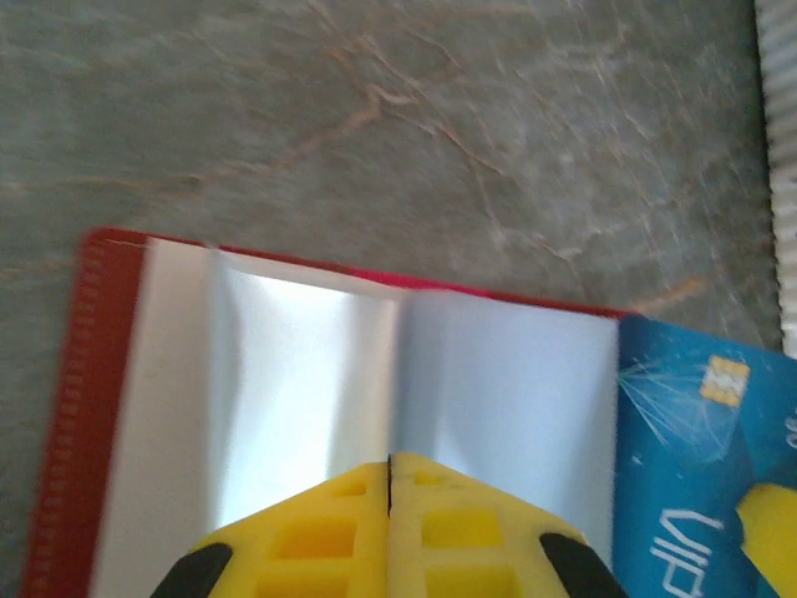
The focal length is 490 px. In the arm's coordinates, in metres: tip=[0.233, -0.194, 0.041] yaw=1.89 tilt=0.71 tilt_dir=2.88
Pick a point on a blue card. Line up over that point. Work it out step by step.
Blue card: pixel (697, 424)
Spot straight below the gripper: (348, 455)
Gap right in the picture: about 0.081 m
Gap up in the picture: about 0.006 m
Picture right, in the arm's axes = (cos(yaw), sin(yaw)) = (cos(1.89), sin(1.89)) = (-0.314, 0.949)
Picture up, in the arm's axes = (-sin(yaw), cos(yaw)) = (-0.949, -0.314)
Move = gap right * picture right + gap up * picture up = 0.081 * (-0.314, 0.949) + 0.006 * (-0.949, -0.314) = (-0.031, 0.075) m
Target = tip + move = (0.233, -0.194) + (-0.031, 0.075) = (0.202, -0.119) m
Length of the move = sqrt((-0.031)^2 + 0.075^2) = 0.081 m
Lined up before moving (within 0.02 m)? 0.081 >= 0.02, so no
